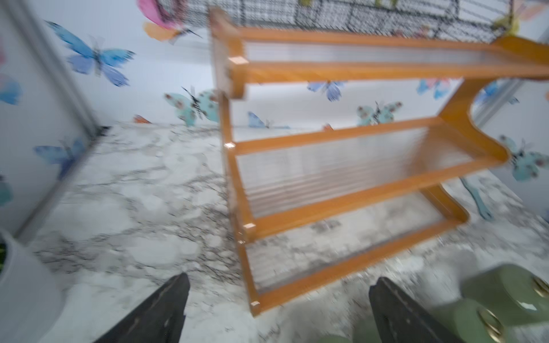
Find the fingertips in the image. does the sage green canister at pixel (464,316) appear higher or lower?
Lower
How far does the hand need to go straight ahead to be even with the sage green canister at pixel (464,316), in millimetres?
78mm
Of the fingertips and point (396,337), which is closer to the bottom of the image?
Point (396,337)
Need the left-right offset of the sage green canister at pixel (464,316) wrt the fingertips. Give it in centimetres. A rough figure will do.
Right: 24cm
